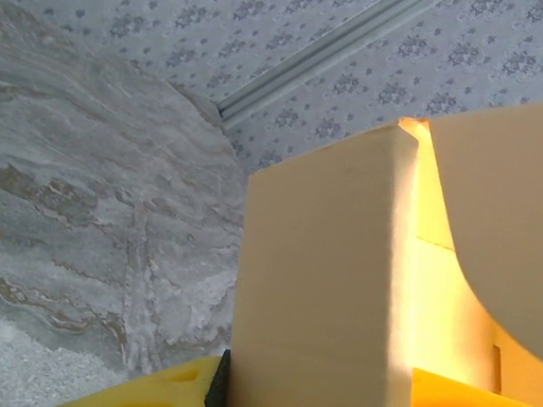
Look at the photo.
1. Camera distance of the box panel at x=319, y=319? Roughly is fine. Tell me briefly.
7 cm, roughly.
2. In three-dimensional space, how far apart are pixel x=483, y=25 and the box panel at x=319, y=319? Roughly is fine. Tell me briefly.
About 77 cm apart.
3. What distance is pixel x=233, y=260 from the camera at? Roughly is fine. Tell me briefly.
60 cm.
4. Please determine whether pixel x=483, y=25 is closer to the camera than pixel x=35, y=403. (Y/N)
N
